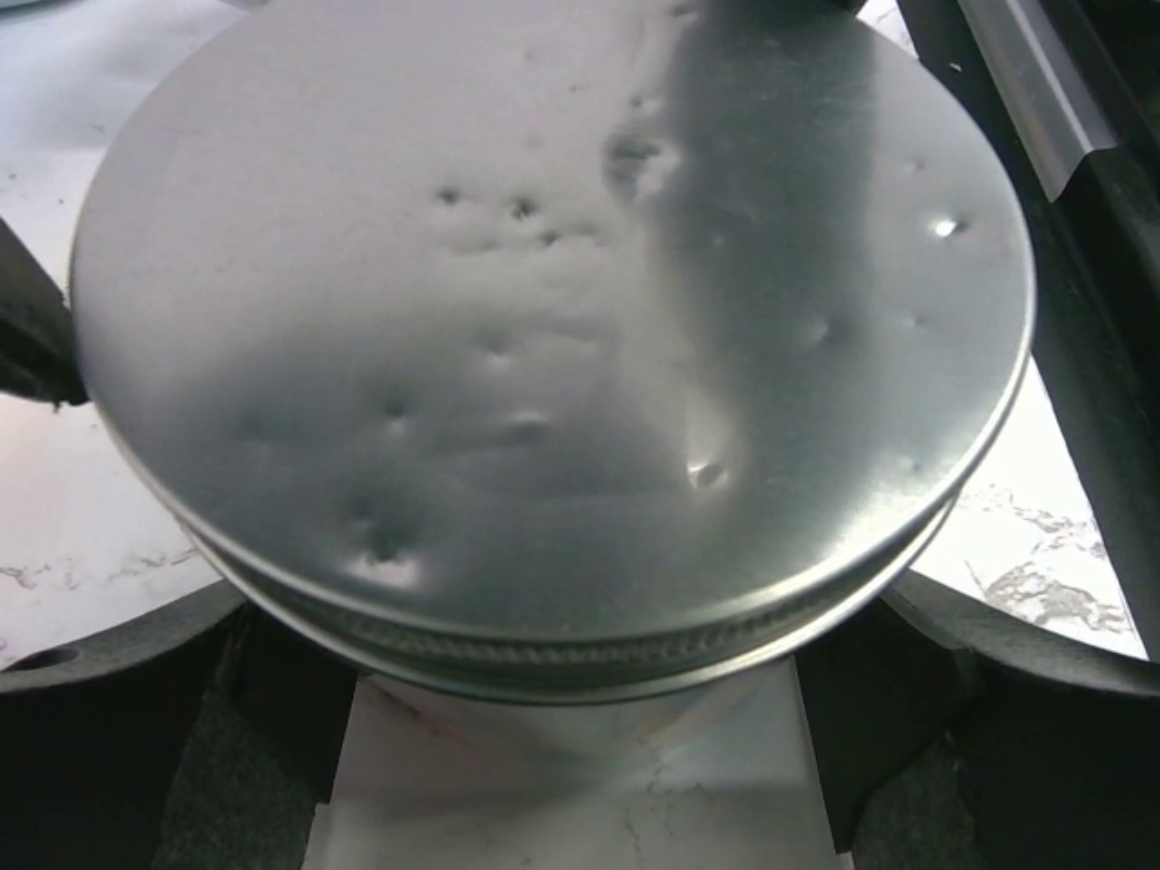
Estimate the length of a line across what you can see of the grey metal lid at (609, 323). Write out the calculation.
True span ~ 7.9 cm
Endpoints: (78, 323), (1030, 323)
Span in pixels = 1030 - 78 = 952 px
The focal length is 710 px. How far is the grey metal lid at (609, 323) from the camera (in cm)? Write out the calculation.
Distance = focal length * true span / span in pixels = 710 * 7.9 / 952 = 5.9 cm
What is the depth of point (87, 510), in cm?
15.8
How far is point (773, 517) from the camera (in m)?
0.052
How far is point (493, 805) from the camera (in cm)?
12.9
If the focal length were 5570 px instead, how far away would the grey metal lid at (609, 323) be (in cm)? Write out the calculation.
Distance = focal length * true span / span in pixels = 5570 * 7.9 / 952 = 46.2 cm
